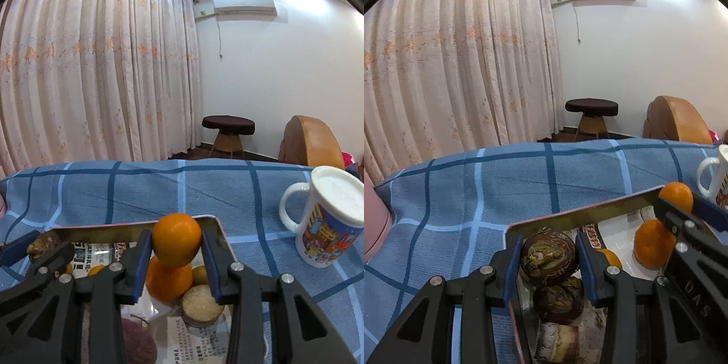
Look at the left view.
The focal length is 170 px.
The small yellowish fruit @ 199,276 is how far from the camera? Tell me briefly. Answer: Estimated at 0.134 m.
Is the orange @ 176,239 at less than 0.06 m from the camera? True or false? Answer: False
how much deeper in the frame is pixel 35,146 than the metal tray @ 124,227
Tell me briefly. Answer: The gap is 0.578 m.
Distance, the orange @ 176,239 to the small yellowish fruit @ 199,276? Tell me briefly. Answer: Roughly 0.061 m in a straight line.
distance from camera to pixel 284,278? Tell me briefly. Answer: That's 0.061 m.
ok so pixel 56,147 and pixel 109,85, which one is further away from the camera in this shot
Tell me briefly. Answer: Pixel 109,85, by depth.
